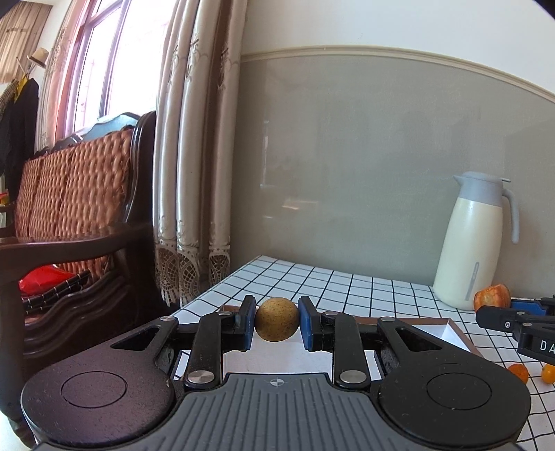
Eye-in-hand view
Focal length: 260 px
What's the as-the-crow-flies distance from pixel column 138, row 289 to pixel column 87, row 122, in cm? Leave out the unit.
140.3

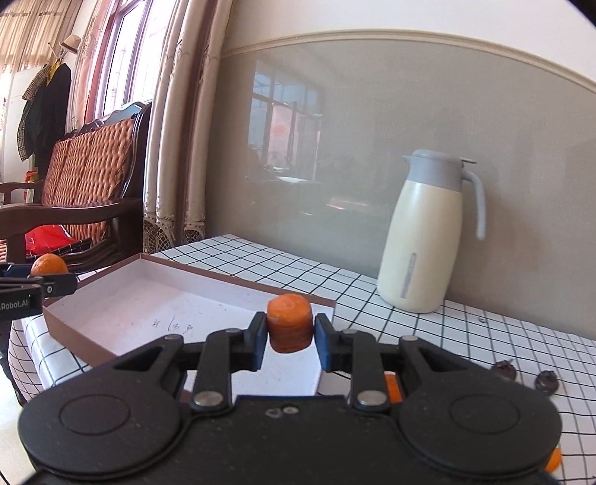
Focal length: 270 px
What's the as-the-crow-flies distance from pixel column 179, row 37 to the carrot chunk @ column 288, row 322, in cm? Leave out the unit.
84.2

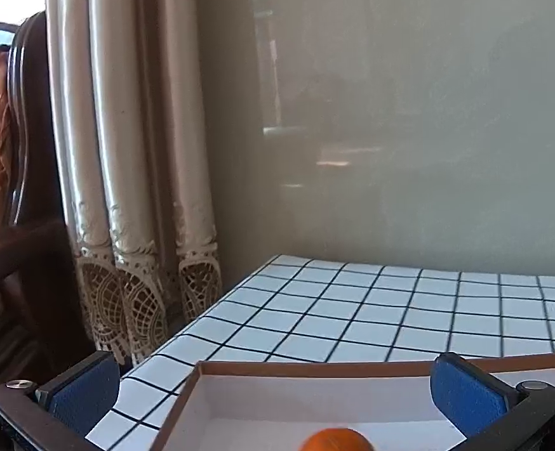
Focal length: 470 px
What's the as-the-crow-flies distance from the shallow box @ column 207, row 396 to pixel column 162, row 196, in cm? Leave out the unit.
36.1

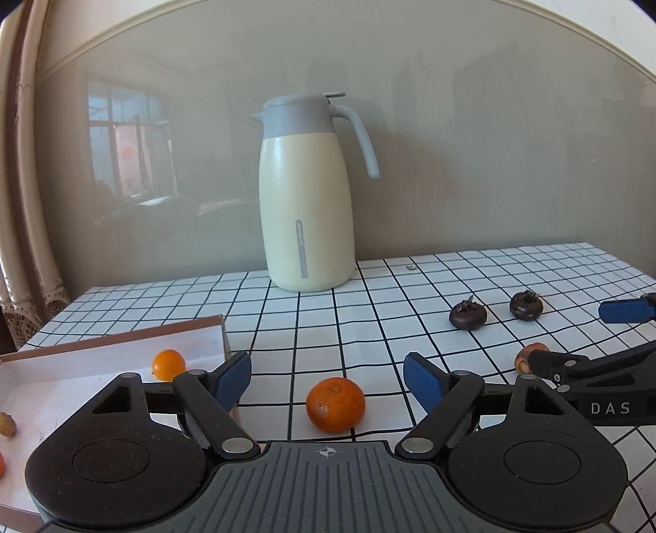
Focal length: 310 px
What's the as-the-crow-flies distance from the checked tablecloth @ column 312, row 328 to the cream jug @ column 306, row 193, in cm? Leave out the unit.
16.9

